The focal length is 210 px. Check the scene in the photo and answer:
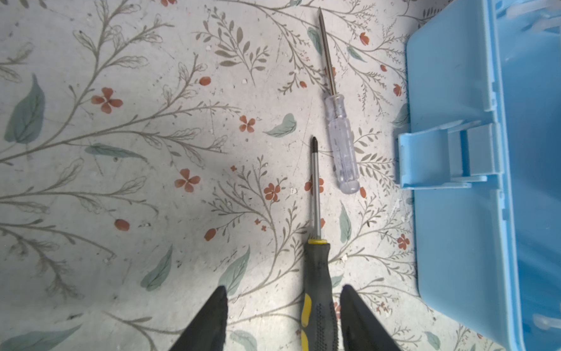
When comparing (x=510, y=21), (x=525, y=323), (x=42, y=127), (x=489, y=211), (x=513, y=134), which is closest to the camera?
(x=42, y=127)

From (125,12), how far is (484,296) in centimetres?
29.5

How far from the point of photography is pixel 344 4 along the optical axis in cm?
19.5

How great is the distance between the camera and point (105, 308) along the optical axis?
0.12 meters

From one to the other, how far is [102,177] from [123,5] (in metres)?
0.10

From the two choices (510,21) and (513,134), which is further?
(513,134)

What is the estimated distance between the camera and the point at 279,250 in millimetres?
157

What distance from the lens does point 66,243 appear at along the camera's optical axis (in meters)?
0.12

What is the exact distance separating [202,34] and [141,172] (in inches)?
3.83

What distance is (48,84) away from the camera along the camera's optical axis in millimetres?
119

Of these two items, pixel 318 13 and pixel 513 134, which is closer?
pixel 318 13

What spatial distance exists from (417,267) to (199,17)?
10.43 inches

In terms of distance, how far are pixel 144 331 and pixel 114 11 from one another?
0.18m

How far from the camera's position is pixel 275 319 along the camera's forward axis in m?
0.15

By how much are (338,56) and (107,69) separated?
0.17 metres

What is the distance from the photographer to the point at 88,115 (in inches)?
4.89

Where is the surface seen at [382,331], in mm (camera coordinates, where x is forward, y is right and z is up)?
(68, 33, -47)

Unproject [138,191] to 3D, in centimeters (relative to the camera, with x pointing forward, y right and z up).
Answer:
(13.0, -8.5, -0.9)

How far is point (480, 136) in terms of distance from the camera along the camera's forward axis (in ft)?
0.47

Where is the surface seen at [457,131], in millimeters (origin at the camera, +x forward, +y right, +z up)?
(159, 133, 31)

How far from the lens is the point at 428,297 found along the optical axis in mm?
187

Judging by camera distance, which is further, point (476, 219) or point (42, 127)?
point (476, 219)

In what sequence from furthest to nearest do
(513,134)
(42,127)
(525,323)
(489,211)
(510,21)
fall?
(513,134)
(510,21)
(525,323)
(489,211)
(42,127)
